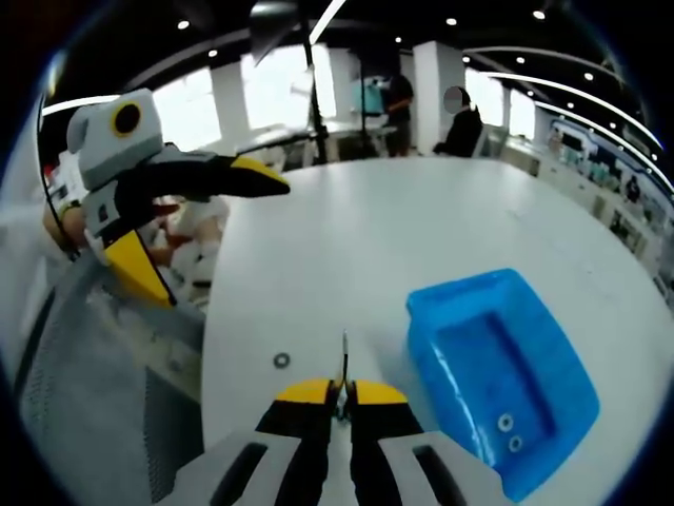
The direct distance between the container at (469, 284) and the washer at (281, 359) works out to 174 millimeters.
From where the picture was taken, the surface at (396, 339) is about 189 millimeters away.
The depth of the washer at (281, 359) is 181 millimeters.
